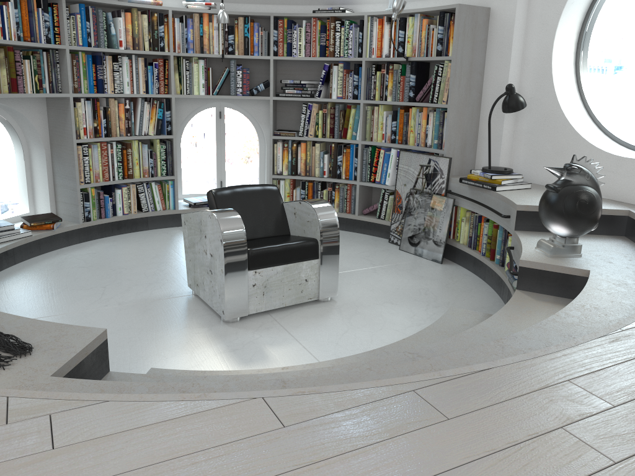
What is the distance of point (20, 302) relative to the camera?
11.6 feet

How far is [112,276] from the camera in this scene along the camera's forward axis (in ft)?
13.3

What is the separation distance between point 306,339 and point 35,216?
2.85 meters

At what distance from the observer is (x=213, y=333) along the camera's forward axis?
125 inches

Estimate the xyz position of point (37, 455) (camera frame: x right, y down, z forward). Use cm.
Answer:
(-55, 46, 107)

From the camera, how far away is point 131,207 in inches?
205

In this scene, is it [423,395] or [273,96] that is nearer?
[423,395]

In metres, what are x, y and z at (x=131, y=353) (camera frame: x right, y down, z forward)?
(-0.99, 0.70, 2.91)

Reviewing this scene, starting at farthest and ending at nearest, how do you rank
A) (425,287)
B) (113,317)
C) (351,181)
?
(351,181)
(425,287)
(113,317)

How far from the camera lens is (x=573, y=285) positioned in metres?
2.89

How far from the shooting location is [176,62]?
515 centimetres

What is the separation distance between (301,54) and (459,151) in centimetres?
179

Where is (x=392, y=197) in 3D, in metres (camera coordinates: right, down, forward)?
(0.70, -0.23, 5.13)

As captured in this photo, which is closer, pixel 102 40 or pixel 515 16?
pixel 515 16

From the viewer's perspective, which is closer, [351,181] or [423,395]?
[423,395]

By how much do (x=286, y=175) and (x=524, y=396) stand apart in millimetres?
4392

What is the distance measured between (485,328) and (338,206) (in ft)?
10.2

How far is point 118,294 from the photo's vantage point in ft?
12.2

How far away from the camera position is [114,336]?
3.10 m

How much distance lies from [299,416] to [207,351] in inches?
72.4

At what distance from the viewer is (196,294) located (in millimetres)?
3726

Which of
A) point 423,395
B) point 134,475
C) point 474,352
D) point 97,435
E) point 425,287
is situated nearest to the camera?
point 134,475

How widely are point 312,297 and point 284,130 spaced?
8.01 ft
